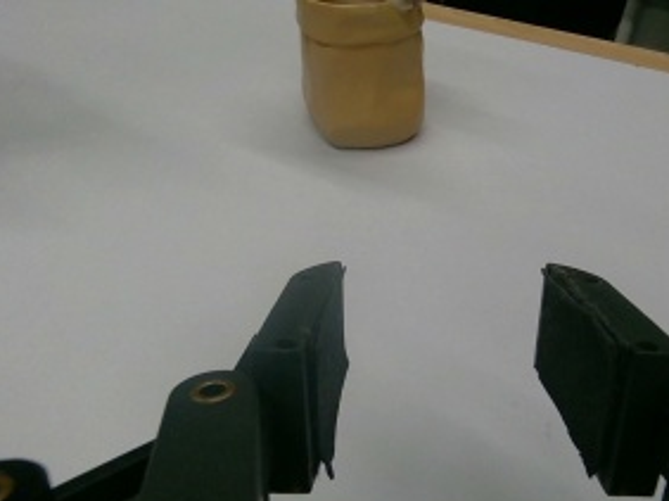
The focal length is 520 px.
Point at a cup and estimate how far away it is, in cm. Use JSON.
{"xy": [361, 72], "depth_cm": 26.9}
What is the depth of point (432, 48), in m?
0.405
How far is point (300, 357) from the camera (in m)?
0.073
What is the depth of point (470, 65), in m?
0.385
